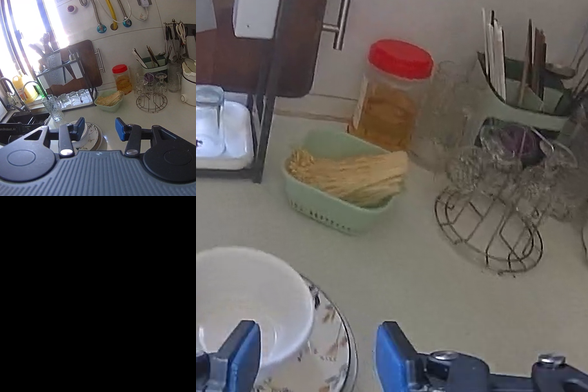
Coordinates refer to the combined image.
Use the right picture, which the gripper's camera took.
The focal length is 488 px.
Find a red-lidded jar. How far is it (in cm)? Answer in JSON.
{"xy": [395, 93], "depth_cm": 64.0}
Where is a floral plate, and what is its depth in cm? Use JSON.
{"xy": [314, 389], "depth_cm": 38.9}
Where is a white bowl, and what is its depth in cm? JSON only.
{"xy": [237, 305], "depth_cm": 42.9}
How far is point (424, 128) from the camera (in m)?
0.70
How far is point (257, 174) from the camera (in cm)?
60.7
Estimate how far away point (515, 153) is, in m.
0.57
